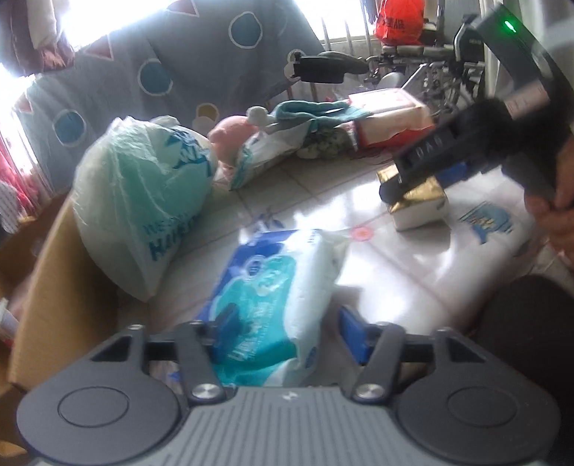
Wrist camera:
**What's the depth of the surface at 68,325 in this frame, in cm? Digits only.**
17.3

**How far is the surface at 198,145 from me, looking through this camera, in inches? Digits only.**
12.0

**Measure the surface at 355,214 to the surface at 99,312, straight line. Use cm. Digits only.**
28.7

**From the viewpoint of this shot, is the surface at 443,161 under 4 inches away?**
no

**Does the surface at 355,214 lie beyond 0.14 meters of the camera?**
yes

